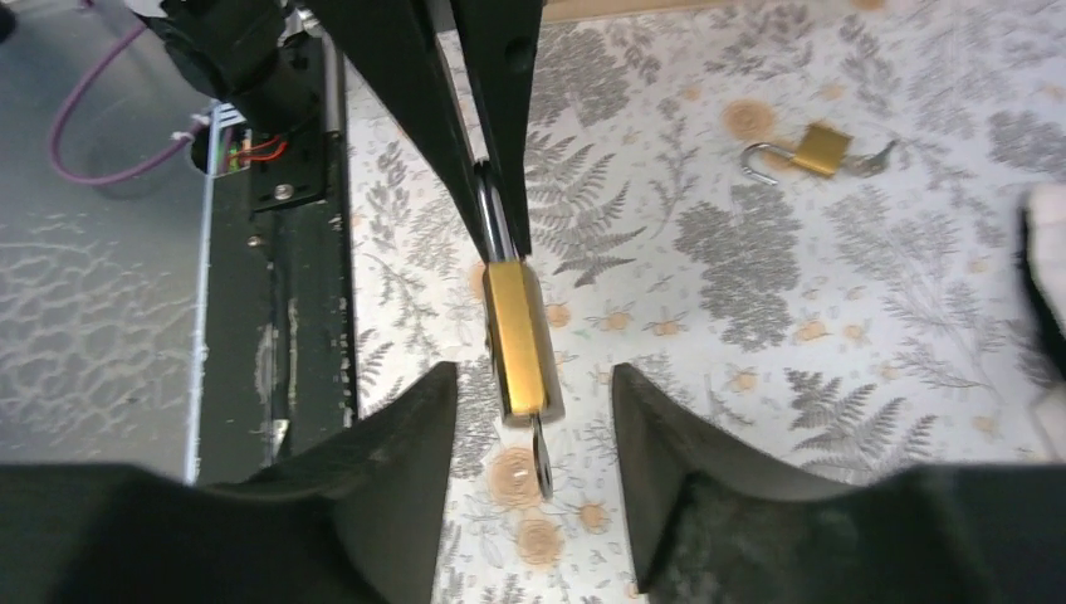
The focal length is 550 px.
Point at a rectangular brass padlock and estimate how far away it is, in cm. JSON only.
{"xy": [824, 145], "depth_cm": 40.0}
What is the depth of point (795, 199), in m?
0.401
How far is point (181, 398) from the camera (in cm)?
41.7
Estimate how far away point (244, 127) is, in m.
0.515
